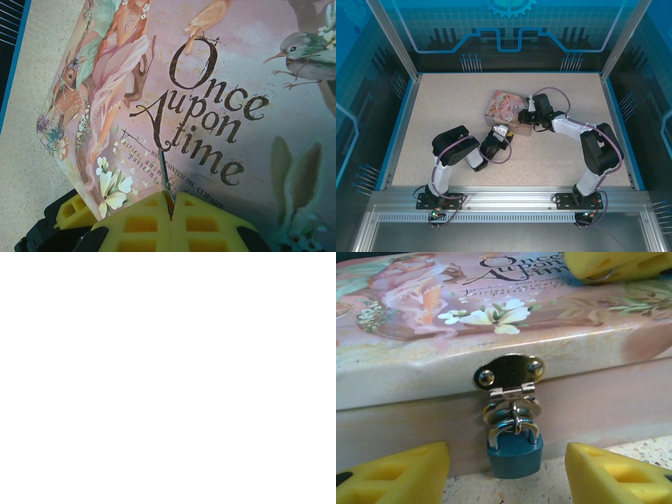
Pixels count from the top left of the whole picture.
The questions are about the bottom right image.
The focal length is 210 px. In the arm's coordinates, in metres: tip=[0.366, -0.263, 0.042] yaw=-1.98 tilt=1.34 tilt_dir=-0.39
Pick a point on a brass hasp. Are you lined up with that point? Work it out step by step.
Brass hasp: at (510, 374)
Spot straight below the gripper: (506, 452)
Error right in the picture ≈ 0.003 m
Error up in the picture ≈ 0.005 m
Picture right, in the arm's axes = (cos(yaw), sin(yaw)) = (cos(-1.98), sin(-1.98)) = (-0.398, -0.917)
Picture up, in the arm's axes = (-sin(yaw), cos(yaw)) = (0.917, -0.398)
Move = error right · picture right + error up · picture up = 0.003 · (-0.398, -0.917) + 0.005 · (0.917, -0.398) = (0.003, -0.005) m
Target = tip + move = (0.366, -0.263) + (0.003, -0.005) = (0.369, -0.268) m
Distance to move = √(0.003² + (-0.005)²) = 0.006 m
Lined up (within 0.02 m)? 0.006 < 0.02, so yes
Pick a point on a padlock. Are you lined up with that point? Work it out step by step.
Padlock: at (515, 450)
Spot straight below the gripper: (506, 452)
Error right in the picture ≈ 0.004 m
Error up in the picture ≈ -0.002 m
Picture right, in the arm's axes = (cos(yaw), sin(yaw)) = (cos(-1.98), sin(-1.98)) = (-0.398, -0.917)
Picture up, in the arm's axes = (-sin(yaw), cos(yaw)) = (0.917, -0.398)
Move = error right · picture right + error up · picture up = 0.004 · (-0.398, -0.917) + (-0.002) · (0.917, -0.398) = (-0.003, -0.003) m
Target = tip + move = (0.366, -0.263) + (-0.003, -0.003) = (0.363, -0.266) m
Distance to move = √((-0.003)² + (-0.003)²) = 0.004 m
Lined up (within 0.02 m)? 0.004 < 0.02, so yes
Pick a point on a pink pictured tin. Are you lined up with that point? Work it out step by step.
Pink pictured tin: at (441, 315)
Spot straight below the gripper: (506, 452)
Error right in the picture ≈ -0.023 m
Error up in the picture ≈ 0.029 m
Picture right, in the arm's axes = (cos(yaw), sin(yaw)) = (cos(-1.98), sin(-1.98)) = (-0.398, -0.917)
Picture up, in the arm's axes = (-sin(yaw), cos(yaw)) = (0.917, -0.398)
Move = error right · picture right + error up · picture up = -0.023 · (-0.398, -0.917) + 0.029 · (0.917, -0.398) = (0.036, 0.010) m
Target = tip + move = (0.366, -0.263) + (0.036, 0.010) = (0.402, -0.253) m
Distance to move = √(0.036² + 0.010²) = 0.037 m
Lined up (within 0.02 m)? 0.037 ≥ 0.02, so no
